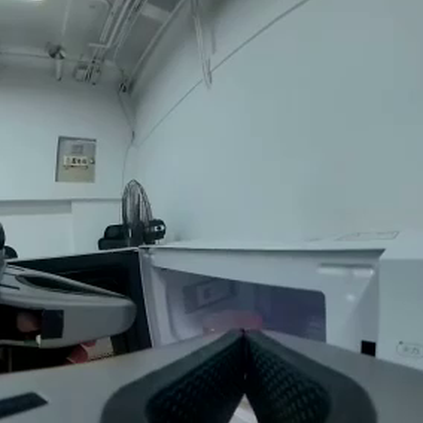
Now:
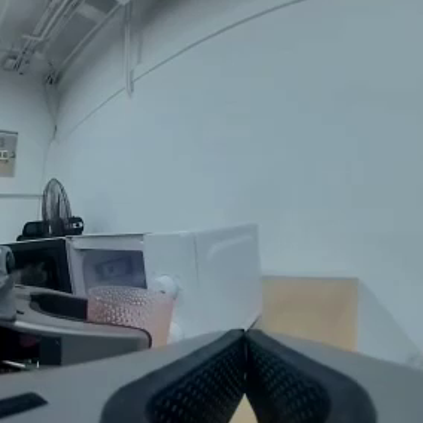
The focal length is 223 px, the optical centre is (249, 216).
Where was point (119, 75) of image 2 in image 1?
[195, 68]
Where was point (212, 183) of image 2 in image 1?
[322, 174]
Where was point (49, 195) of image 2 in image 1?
[129, 198]
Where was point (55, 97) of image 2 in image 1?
[131, 103]
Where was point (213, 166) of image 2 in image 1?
[323, 151]
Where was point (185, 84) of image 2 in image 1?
[274, 61]
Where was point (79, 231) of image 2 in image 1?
[160, 236]
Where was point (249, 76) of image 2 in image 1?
[357, 39]
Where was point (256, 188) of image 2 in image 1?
[387, 177]
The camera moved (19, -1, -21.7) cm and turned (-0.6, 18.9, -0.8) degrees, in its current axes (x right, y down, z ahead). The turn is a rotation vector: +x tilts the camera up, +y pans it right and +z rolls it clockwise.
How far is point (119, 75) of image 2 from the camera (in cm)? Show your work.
Same point in image 1: (195, 68)
Lens distortion: too large to triangulate
Estimated depth ≈ 150.3 cm
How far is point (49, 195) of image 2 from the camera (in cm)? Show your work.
Same point in image 1: (129, 198)
Lens distortion: too large to triangulate
Estimated depth ≈ 139.1 cm
